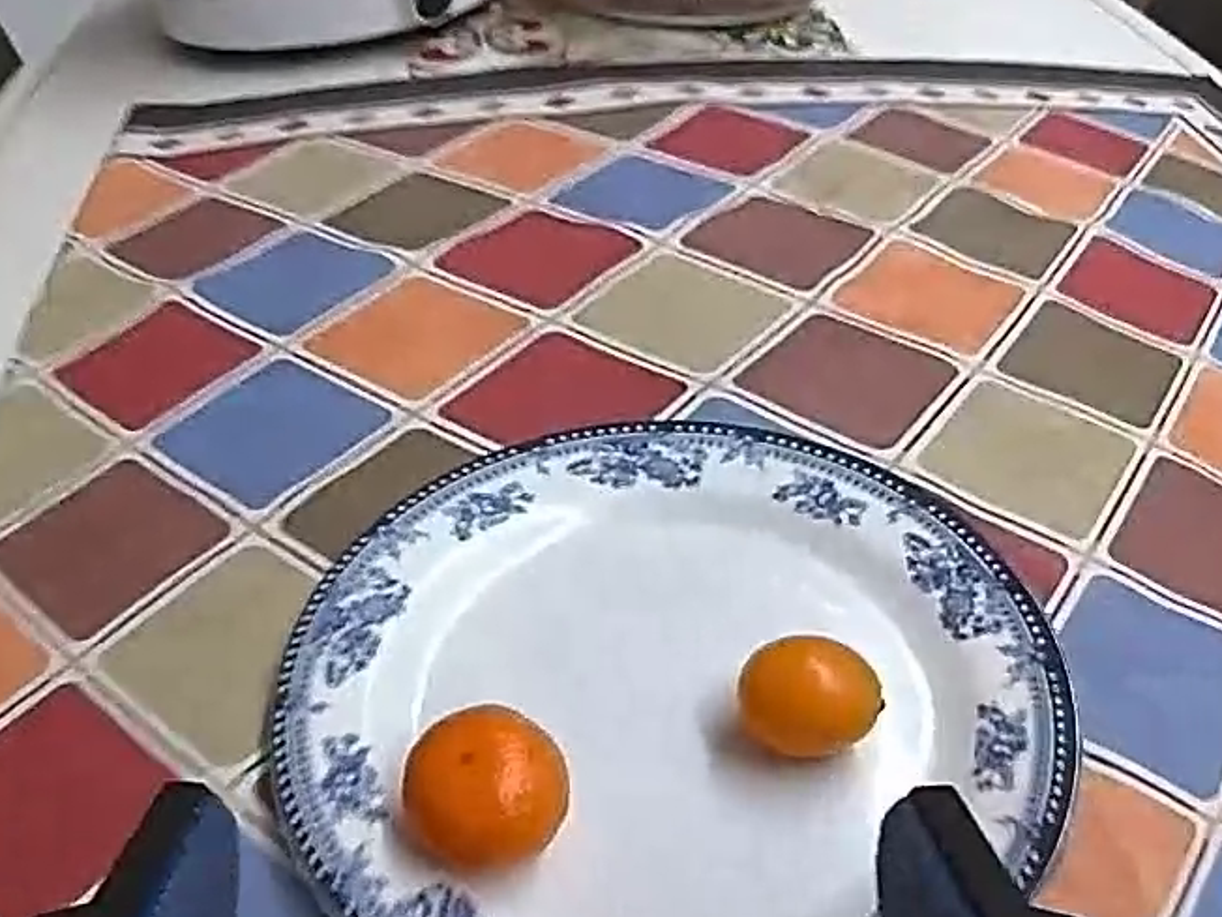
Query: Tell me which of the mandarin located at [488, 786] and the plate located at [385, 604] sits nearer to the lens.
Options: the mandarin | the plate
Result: the mandarin
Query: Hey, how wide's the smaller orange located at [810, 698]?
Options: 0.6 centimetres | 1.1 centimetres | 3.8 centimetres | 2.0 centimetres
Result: 3.8 centimetres
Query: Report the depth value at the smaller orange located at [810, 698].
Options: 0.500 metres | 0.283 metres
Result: 0.283 metres
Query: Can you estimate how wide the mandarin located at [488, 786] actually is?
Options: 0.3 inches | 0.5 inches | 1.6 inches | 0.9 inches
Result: 1.6 inches
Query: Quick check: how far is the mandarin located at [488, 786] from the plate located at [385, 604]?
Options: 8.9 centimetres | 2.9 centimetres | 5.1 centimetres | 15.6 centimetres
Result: 8.9 centimetres
